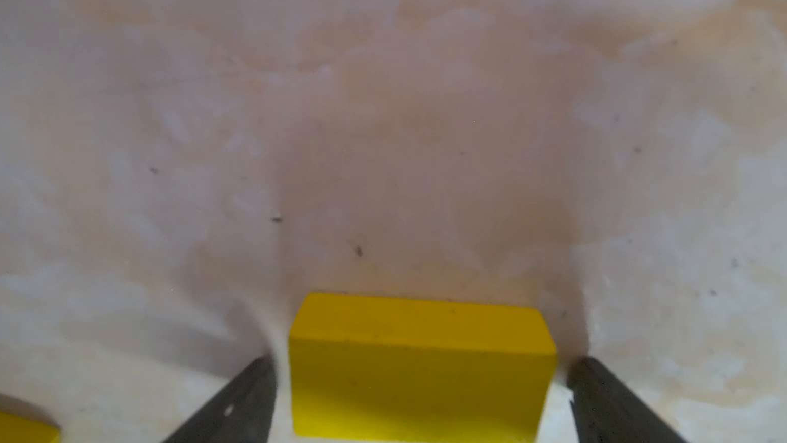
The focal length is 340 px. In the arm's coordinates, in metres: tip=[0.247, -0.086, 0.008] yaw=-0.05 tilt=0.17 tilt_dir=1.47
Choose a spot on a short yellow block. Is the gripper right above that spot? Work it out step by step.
Short yellow block: pixel (418, 389)
Where the gripper would land: (420, 379)
Error right in the picture ≈ 0.000 m
Error up in the picture ≈ 0.010 m, ignoring height (the point only appears below the landing spot because of the viewpoint)
Picture right, in the arm's axes = (cos(yaw), sin(yaw)) = (cos(-0.05), sin(-0.05)) = (0.999, -0.050)
Picture up, in the arm's axes = (-sin(yaw), cos(yaw)) = (0.050, 0.999)
Move = error right · picture right + error up · picture up = 0.000 · (0.999, -0.050) + 0.010 · (0.050, 0.999) = (0.001, 0.010) m
Target = tip + move = (0.247, -0.086) + (0.001, 0.010) = (0.248, -0.076) m
Length of the move = √(0.001² + 0.010²) = 0.010 m
Lined up (within 0.02 m)? 0.010 < 0.02, so yes
